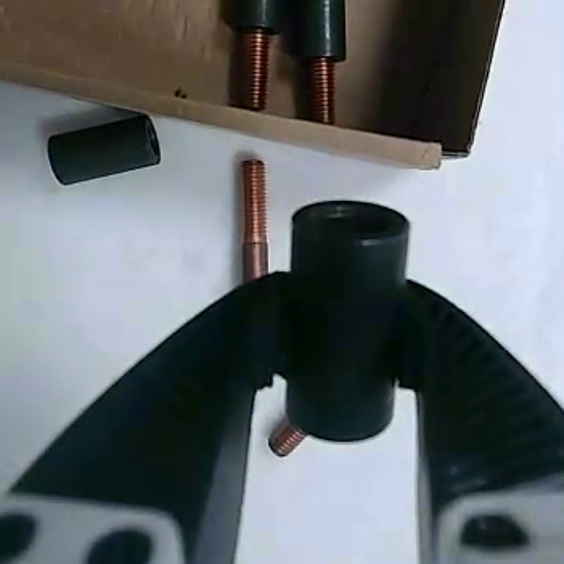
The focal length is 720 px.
If a waterline drawn on the image rose steadily from its bottom edge, which of the black sleeve at (346, 359) or the loose sleeve at (105, 148) would it reach last? the loose sleeve
If the loose sleeve at (105, 148) got shoved away from the black sleeve at (346, 359), would it move to the right from the camera's view? no
Which way would a fan aimed from the black sleeve at (346, 359) at the loose sleeve at (105, 148) push the air, left or right as seen by the camera? left
By the rule that equal-sized things look smaller with distance, which of two equal-sized objects at these positions would seem smallest, the black sleeve at (346, 359) or the loose sleeve at (105, 148)? the loose sleeve
If a radar at the camera scanned the scene, which of the loose sleeve at (105, 148) or the black sleeve at (346, 359) would give the longer echo delay? the loose sleeve
